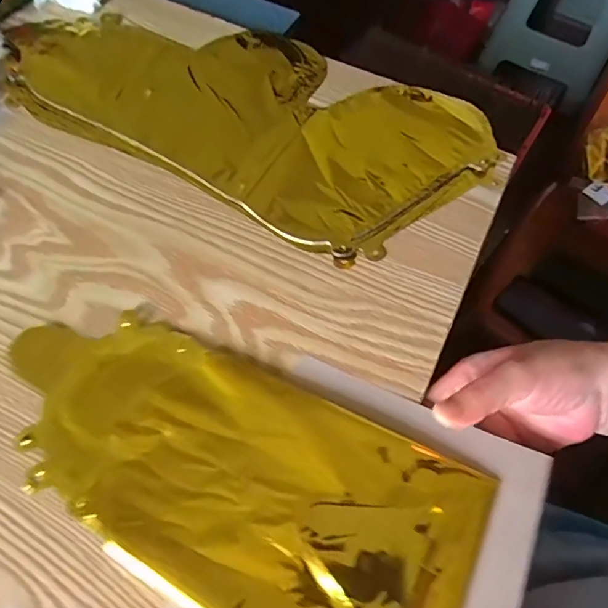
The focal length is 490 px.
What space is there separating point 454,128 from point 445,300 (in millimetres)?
176

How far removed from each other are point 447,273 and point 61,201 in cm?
30.6

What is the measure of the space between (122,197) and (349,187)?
183 millimetres

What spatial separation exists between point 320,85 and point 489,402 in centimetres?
35.1

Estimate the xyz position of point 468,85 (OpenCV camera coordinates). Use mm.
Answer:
(303, -401, 904)

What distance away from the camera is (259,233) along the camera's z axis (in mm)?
382

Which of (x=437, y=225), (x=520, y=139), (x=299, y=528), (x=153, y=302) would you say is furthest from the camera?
(x=520, y=139)

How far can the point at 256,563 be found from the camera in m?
0.263

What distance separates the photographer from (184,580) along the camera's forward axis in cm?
25.9

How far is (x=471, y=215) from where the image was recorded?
0.396 m

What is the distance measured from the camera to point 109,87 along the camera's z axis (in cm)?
45.8

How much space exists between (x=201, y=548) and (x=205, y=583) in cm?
1.7

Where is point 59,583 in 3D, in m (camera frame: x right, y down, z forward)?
(-0.130, 0.149, 0.262)

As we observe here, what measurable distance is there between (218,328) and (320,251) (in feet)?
0.322

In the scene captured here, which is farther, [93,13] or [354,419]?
[93,13]

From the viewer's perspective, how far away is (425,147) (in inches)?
16.84

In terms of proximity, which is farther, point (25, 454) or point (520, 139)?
point (520, 139)

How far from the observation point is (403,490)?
0.922ft

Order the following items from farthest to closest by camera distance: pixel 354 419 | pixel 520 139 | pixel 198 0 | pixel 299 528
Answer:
pixel 520 139 > pixel 198 0 > pixel 354 419 > pixel 299 528

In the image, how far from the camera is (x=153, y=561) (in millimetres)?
264

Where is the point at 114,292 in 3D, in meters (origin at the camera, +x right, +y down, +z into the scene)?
(-0.134, -0.008, 0.350)

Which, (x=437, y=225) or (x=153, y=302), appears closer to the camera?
(x=153, y=302)

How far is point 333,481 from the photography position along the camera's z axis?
285mm
